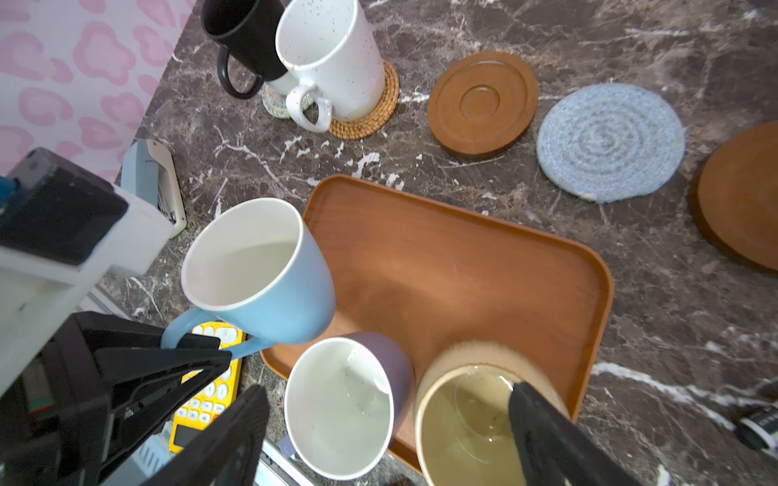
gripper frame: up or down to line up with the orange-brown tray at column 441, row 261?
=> down
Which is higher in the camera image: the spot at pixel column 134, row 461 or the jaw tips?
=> the jaw tips
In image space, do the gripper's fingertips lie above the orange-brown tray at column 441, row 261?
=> no
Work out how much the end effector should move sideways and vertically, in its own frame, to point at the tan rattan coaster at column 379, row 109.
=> left 1.0cm, up 7.6cm
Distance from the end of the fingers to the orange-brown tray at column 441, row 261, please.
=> 19.0cm
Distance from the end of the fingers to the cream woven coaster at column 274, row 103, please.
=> 40.8cm
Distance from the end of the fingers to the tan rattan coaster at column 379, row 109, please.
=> 30.9cm
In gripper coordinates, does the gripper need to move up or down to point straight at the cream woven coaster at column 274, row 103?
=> up
